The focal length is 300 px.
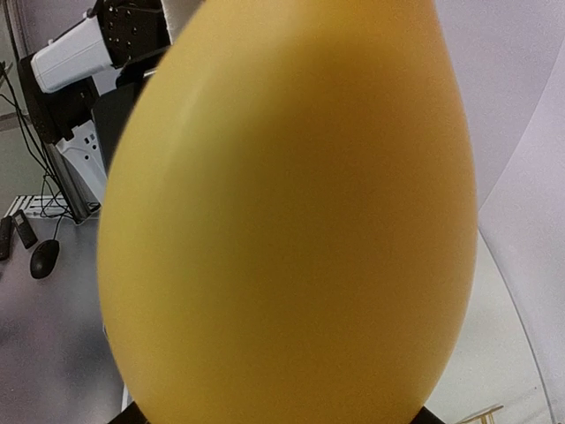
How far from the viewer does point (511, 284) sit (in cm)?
58.9

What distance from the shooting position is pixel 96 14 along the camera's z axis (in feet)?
0.573

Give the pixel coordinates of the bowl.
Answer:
(291, 221)

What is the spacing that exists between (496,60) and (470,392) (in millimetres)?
634

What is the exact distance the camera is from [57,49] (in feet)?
0.729

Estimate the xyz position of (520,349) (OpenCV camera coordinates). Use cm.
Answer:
(53.7, 30.1, 47.0)

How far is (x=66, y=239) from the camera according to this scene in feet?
1.962

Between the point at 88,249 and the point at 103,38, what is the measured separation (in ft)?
1.768

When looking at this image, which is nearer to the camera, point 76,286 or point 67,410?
point 67,410

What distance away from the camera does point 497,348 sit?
0.478 meters

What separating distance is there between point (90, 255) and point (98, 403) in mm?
322

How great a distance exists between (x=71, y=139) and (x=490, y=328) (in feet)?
2.727

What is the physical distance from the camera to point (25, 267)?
1.741ft

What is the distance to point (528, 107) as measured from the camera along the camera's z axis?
49.5cm

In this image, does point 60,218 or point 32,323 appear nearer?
point 32,323

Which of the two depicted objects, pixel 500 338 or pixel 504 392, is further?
pixel 500 338

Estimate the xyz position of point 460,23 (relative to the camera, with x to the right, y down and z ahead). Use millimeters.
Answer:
(319, -327, 388)

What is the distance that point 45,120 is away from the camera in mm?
291
